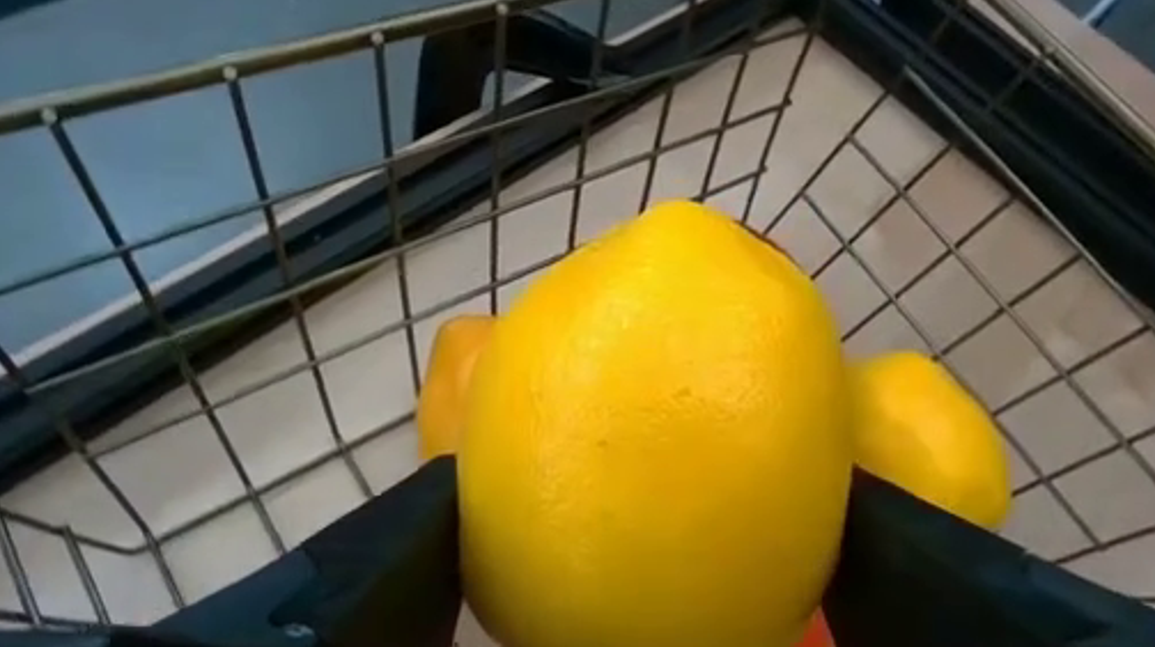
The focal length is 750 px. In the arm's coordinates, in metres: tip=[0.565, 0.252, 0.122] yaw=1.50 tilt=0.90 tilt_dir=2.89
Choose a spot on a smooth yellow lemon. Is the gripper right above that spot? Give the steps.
Smooth yellow lemon: at (653, 489)
Going straight down, the gripper lands at: (640, 495)
Gap right in the image ≈ -0.007 m
Gap up in the image ≈ -0.011 m
Image right, in the arm's axes = (cos(yaw), sin(yaw)) = (cos(1.50), sin(1.50)) = (0.071, 0.997)
Image up, in the arm's axes = (-sin(yaw), cos(yaw)) = (-0.997, 0.071)
Move = gap right · image right + gap up · image up = -0.007 · (0.071, 0.997) + (-0.011) · (-0.997, 0.071) = (0.010, -0.008) m
Target = tip + move = (0.565, 0.252) + (0.010, -0.008) = (0.575, 0.244) m
Length of the move = √(0.010² + (-0.008)²) = 0.013 m
Lined up (within 0.02 m)? 0.013 < 0.02, so yes
